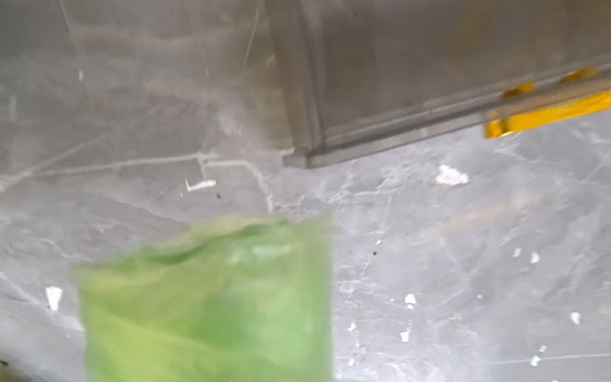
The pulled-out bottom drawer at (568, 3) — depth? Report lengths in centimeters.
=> Approximately 24.0 cm
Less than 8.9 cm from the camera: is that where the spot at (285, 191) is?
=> Nope
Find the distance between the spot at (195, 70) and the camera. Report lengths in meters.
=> Approximately 0.207 m
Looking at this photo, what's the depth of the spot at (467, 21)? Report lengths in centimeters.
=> Approximately 23.1 cm
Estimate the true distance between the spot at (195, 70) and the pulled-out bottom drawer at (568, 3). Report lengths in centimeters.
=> Approximately 17.4 cm
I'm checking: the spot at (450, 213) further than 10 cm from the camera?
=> Yep
